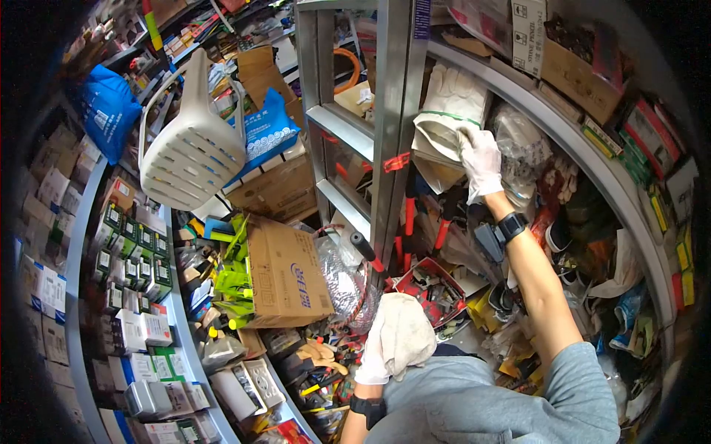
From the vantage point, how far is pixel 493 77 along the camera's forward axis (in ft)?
1.066

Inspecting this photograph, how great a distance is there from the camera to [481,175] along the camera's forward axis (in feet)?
1.115

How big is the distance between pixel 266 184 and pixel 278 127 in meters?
0.225

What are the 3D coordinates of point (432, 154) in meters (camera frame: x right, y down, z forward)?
(0.148, -0.157, 0.442)

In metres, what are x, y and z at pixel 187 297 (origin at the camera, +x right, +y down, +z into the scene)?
(-0.744, 0.292, 0.727)

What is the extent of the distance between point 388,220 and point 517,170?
41.8cm

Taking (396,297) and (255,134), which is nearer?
(396,297)

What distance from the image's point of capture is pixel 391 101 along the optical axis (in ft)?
1.244

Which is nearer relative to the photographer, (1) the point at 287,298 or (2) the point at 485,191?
(2) the point at 485,191

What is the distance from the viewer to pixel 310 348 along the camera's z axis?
998 mm

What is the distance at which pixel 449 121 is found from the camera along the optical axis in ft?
1.295

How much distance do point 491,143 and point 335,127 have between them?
40.5cm

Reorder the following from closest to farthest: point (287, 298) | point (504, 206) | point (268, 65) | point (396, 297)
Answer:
point (504, 206) < point (396, 297) < point (287, 298) < point (268, 65)

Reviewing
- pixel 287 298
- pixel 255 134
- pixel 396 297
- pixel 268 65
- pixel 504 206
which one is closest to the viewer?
pixel 504 206

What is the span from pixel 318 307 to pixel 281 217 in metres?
0.464

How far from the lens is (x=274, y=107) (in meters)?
0.714

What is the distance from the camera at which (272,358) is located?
930 millimetres

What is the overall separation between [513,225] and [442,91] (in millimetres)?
320

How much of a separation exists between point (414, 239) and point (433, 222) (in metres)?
0.162

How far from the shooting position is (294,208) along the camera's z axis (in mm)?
1029

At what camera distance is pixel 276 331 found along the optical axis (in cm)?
93.2

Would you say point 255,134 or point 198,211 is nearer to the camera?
point 255,134

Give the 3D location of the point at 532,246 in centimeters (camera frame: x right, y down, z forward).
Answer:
(26.8, 2.7, 28.4)
